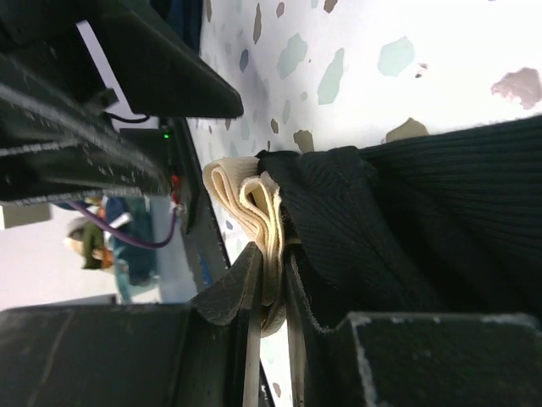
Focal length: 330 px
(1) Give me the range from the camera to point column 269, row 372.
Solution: Depth: 20.6 cm.
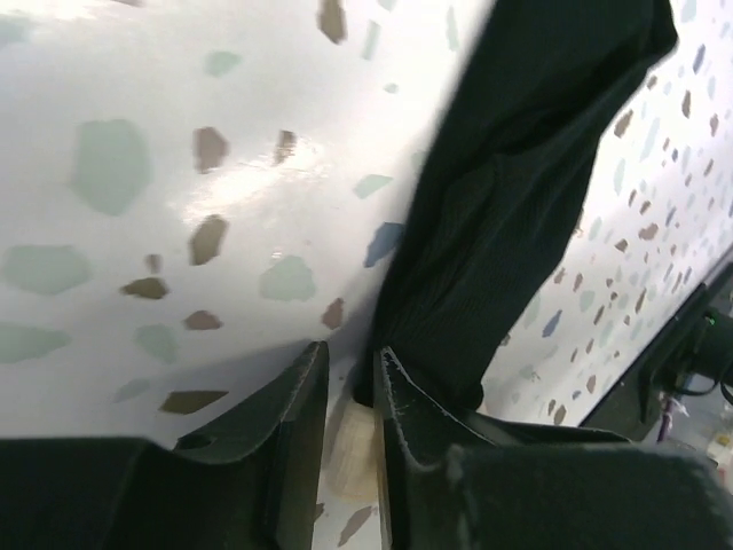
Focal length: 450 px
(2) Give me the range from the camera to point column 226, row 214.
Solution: Depth: 11.7 cm.
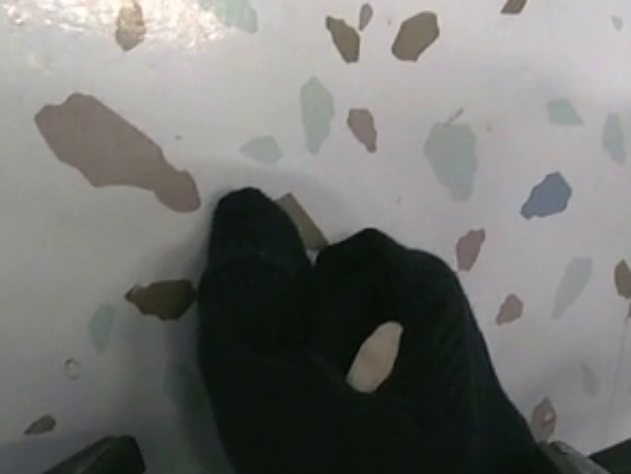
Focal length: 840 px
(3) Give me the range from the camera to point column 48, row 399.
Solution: Depth: 14.2 cm.
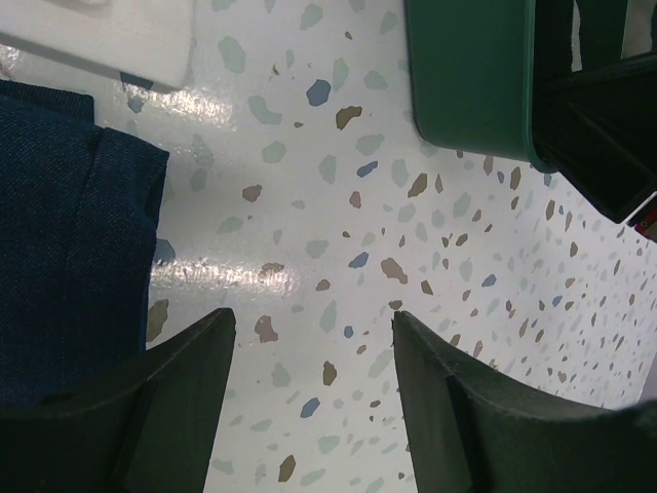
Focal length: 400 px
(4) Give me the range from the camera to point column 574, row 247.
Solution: Depth: 41.7 cm.
